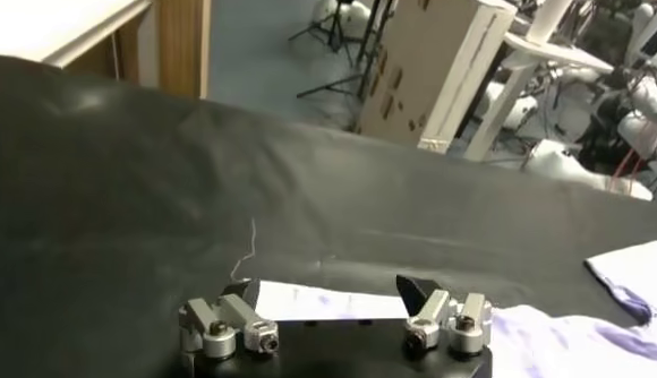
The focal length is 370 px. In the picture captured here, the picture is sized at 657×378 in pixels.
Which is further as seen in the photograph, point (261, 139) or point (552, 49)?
point (552, 49)

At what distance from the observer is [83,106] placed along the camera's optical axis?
0.344m

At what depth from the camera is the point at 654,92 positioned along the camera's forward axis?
135.4cm

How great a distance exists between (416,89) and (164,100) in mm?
1079

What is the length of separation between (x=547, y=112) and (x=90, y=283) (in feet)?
12.219

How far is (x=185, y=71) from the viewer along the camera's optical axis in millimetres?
900

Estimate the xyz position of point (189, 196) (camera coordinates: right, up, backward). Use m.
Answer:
(-0.111, -0.006, -0.293)

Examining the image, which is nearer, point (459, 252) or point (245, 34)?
point (459, 252)

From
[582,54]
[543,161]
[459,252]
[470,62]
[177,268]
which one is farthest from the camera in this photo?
[543,161]

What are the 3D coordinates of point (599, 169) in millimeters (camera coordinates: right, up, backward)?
(1343, 97, -1876)

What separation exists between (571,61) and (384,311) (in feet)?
3.985

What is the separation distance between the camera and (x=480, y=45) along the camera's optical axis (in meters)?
1.056

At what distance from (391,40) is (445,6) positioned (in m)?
0.483

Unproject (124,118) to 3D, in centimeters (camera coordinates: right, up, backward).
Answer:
(-19.5, 6.7, -34.7)

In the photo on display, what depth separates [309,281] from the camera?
0.262 m

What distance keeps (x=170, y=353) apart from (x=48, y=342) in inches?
2.43

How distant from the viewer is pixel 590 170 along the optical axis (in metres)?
1.890

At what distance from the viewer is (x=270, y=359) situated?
14.6 centimetres

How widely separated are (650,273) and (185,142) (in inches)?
18.71

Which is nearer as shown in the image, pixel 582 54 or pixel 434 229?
pixel 434 229

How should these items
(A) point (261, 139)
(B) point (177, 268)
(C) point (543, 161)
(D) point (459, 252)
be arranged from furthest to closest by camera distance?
(C) point (543, 161) > (A) point (261, 139) > (D) point (459, 252) > (B) point (177, 268)

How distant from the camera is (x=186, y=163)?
0.322 m

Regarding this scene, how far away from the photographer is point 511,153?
244.7cm
